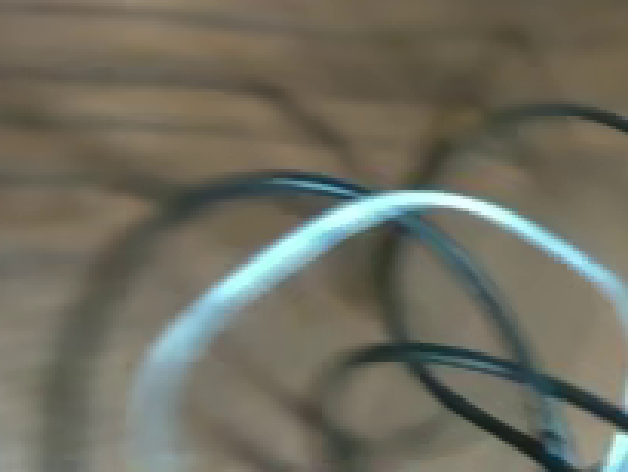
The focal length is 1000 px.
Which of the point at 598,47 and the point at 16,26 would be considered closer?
the point at 16,26

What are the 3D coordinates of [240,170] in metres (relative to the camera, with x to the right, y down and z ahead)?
(-0.018, -0.018, 0.283)

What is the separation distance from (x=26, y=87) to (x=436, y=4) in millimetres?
135

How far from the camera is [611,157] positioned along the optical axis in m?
0.368

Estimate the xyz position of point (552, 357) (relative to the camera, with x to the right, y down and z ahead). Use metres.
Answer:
(0.084, 0.043, 0.342)

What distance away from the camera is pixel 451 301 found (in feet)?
1.049

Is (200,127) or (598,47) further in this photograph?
(598,47)

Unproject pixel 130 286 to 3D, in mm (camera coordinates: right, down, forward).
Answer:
(-44, 13, 264)

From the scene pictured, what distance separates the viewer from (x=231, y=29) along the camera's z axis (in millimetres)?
284

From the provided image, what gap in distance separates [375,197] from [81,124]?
0.089 meters

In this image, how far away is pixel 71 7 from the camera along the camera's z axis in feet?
0.858

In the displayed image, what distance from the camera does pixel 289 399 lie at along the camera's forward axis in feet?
0.935

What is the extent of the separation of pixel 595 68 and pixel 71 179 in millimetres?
203

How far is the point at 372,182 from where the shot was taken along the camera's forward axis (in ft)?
1.004

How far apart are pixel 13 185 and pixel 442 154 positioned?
132mm

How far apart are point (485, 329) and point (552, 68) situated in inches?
3.97

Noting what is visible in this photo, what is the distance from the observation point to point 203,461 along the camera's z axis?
0.887ft

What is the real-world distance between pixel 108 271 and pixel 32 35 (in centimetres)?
5.9

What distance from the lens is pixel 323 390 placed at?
29.1cm

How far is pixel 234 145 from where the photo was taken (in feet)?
0.925

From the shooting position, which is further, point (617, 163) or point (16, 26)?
point (617, 163)

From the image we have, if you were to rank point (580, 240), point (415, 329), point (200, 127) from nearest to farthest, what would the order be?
point (200, 127) < point (415, 329) < point (580, 240)

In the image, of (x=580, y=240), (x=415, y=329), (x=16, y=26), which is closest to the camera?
(x=16, y=26)
